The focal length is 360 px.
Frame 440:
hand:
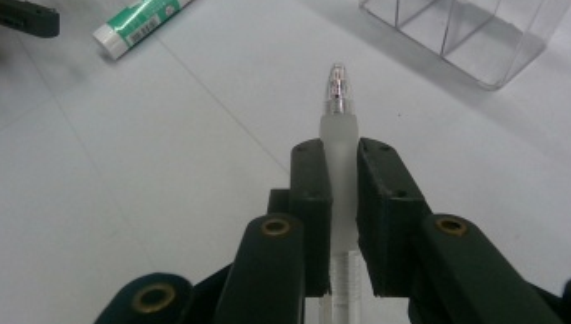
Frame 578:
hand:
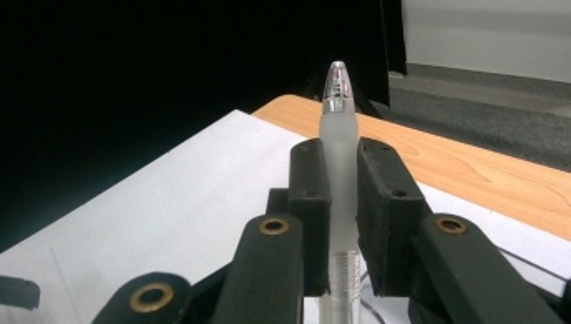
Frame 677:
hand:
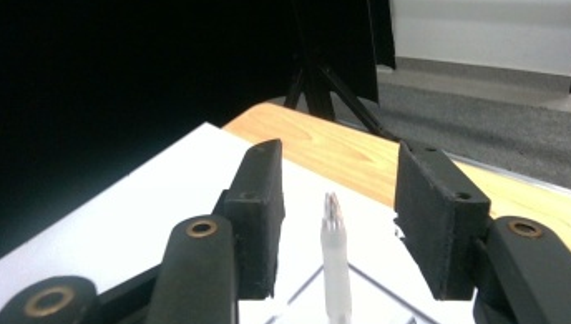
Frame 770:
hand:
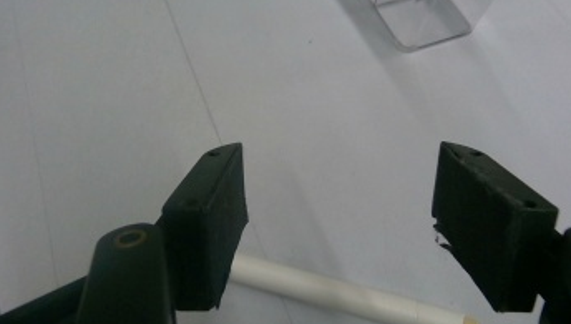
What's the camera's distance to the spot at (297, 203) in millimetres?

192 mm.

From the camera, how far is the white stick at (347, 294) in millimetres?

174 mm.

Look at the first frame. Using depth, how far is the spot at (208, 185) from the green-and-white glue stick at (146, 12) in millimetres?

162 mm.

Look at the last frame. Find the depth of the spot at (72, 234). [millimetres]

185 mm.

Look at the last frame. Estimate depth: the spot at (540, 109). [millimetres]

216 mm.

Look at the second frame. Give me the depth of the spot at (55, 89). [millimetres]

816 mm.

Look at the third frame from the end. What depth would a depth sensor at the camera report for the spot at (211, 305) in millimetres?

65 mm.

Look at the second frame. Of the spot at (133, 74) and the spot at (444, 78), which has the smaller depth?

The spot at (133, 74).

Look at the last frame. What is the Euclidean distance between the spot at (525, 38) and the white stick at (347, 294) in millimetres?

213 mm.

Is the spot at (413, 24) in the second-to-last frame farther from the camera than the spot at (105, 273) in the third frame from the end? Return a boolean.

True

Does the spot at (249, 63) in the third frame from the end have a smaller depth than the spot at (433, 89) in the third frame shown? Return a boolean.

True

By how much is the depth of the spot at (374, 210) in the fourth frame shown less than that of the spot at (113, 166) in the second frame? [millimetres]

766 mm.

